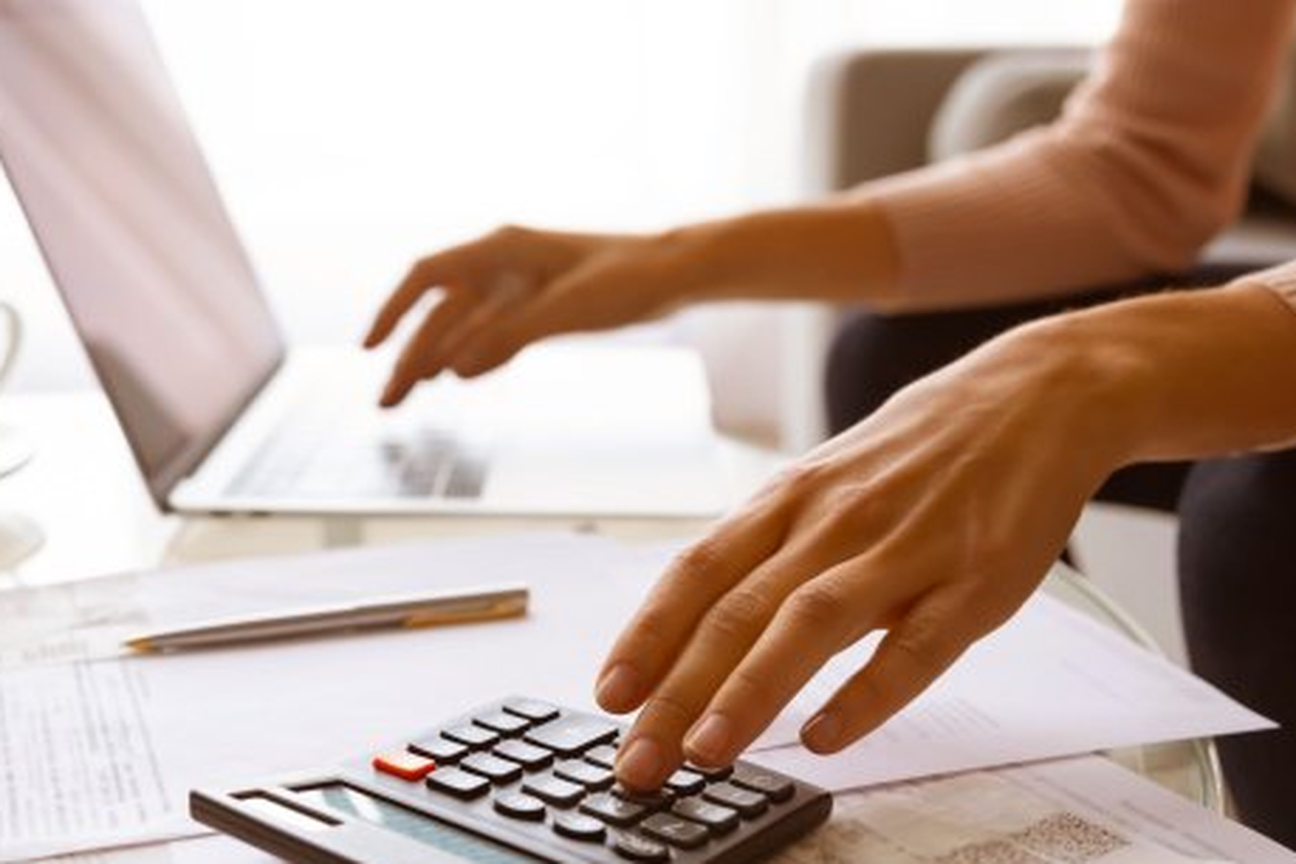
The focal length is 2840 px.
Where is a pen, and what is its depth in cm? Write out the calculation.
Location: (343, 619)
Opposite edges: (128, 642), (526, 600)
Apparent size = sqrt((526 - 128)^2 + (642 - 600)^2) = 400 px
Real size ≈ 13.4 cm
Distance from the camera = focal length * real size / apparent size = 2840 * 13.4 / 400 = 95.1 cm
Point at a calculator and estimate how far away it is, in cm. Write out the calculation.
Location: (523, 828)
Opposite edges: (190, 811), (811, 828)
Apparent size = sqrt((811 - 190)^2 + (828 - 811)^2) = 621 px
Real size ≈ 16.4 cm
Distance from the camera = focal length * real size / apparent size = 2840 * 16.4 / 621 = 75.0 cm
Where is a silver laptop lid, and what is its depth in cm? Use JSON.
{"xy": [120, 213], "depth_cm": 122.1}
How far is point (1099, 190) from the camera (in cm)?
140.4
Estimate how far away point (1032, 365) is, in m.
0.877
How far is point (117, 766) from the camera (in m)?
0.834
